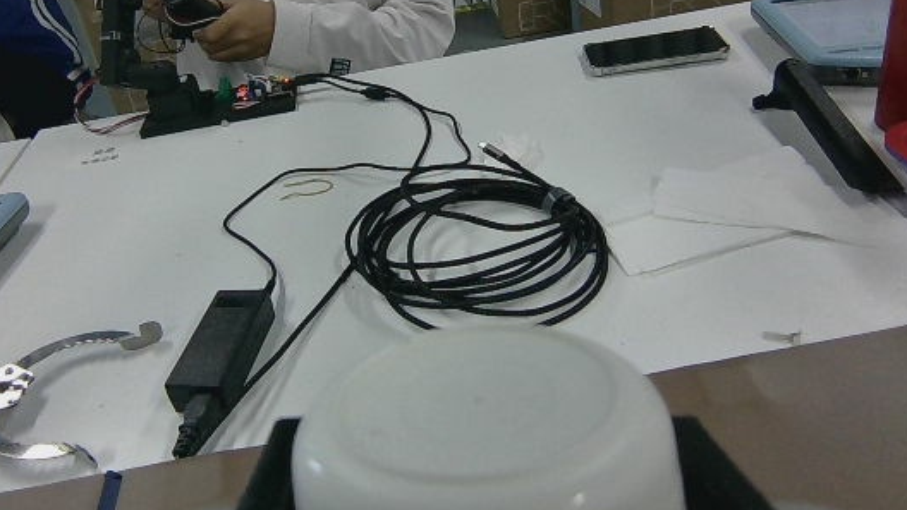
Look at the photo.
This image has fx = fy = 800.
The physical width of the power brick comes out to 0.05 meters.
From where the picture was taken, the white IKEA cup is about 0.11 meters away.
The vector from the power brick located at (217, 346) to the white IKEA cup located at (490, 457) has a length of 0.53 meters.
